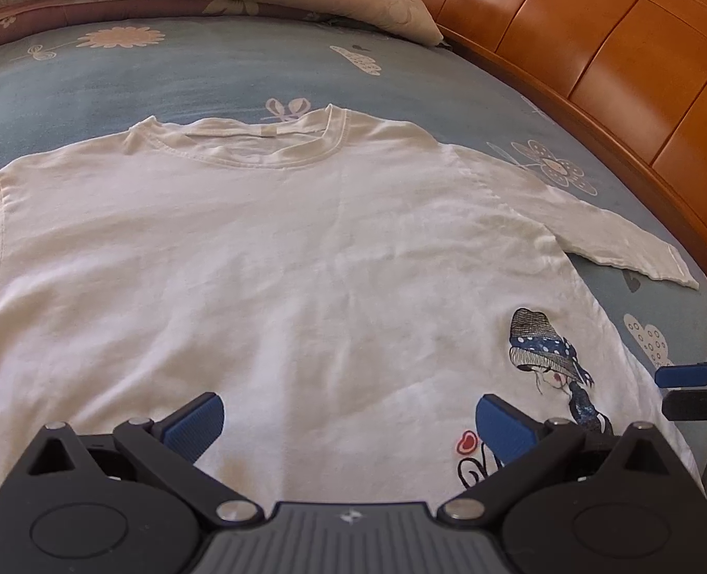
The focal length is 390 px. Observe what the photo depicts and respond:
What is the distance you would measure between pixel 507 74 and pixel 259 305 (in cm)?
98.4

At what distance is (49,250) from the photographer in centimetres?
17.0

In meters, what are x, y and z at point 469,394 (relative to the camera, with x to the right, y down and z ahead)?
(0.064, 0.059, 0.202)

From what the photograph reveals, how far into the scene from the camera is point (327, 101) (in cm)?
40.5

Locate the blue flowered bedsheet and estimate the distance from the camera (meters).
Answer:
(198, 76), 0.375 meters

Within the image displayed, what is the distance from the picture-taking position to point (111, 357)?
15.1 centimetres

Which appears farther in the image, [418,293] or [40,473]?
[418,293]

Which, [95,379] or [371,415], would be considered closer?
[95,379]

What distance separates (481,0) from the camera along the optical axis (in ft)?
2.811

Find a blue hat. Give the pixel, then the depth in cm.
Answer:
[550,354], 24.3 cm

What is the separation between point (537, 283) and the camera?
296mm

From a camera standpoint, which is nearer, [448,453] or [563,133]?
[448,453]

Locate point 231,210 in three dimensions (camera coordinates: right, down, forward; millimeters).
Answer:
(-79, -51, 241)

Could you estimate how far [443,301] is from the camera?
0.244 meters

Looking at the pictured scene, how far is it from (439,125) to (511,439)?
17.44 inches

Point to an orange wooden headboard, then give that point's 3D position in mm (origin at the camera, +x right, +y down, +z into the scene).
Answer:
(640, 85), at (645, -467, 605)

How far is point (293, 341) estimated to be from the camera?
190mm

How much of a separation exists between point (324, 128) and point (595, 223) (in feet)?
1.182

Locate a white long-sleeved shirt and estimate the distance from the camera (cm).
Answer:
(262, 266), 21.7 cm

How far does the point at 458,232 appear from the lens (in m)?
0.299

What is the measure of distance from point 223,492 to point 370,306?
0.540 feet
